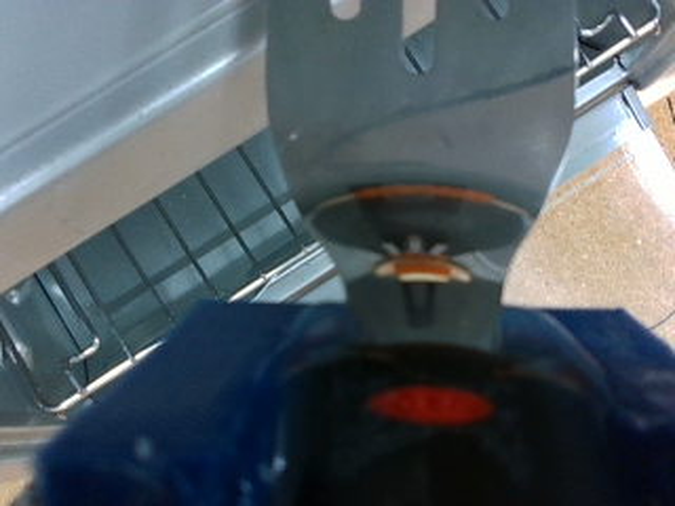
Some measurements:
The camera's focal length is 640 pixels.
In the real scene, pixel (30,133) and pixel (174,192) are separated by 108 mm, point to point.
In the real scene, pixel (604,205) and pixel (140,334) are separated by 265 mm, point to point.
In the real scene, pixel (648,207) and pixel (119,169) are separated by 321 mm, point to point.
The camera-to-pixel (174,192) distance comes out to 233 mm.
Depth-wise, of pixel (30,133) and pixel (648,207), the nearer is pixel (30,133).
